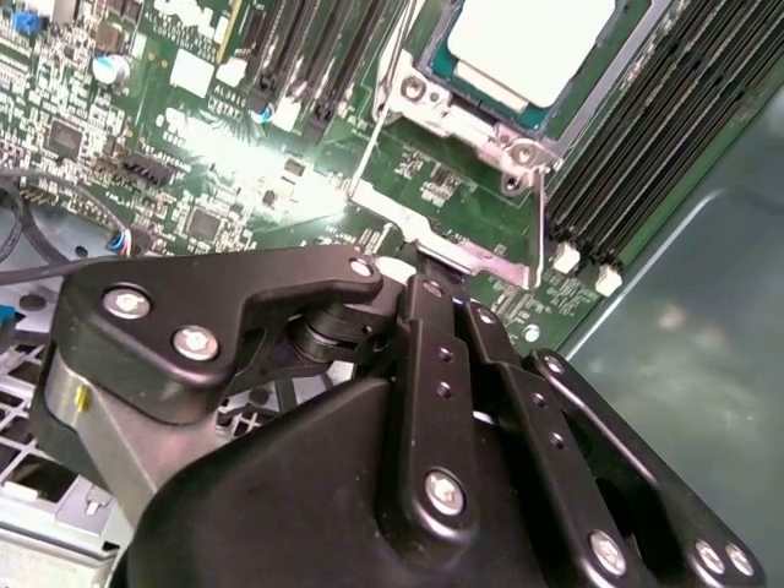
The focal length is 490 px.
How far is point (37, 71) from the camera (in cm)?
17.2
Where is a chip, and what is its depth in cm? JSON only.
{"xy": [64, 141], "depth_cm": 18.2}
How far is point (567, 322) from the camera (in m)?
0.22
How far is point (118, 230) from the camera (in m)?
0.19
